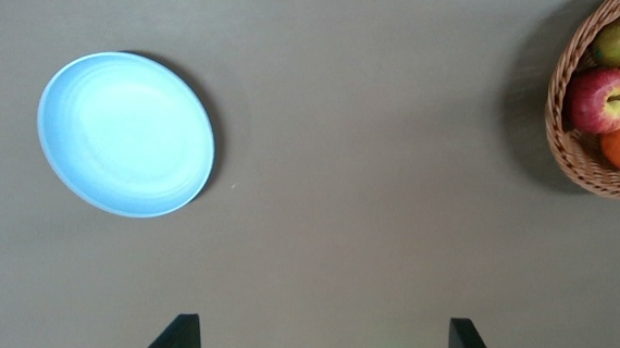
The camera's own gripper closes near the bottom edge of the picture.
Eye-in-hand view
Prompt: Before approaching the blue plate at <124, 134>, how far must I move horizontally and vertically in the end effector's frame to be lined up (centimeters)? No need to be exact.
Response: left 26 centimeters; up 9 centimeters

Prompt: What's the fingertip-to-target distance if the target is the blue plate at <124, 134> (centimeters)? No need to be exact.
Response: 45 centimeters

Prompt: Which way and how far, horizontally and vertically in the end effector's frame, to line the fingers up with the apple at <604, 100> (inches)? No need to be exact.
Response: right 11 inches; up 5 inches

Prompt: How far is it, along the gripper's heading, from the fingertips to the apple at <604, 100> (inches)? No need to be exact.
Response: 11 inches

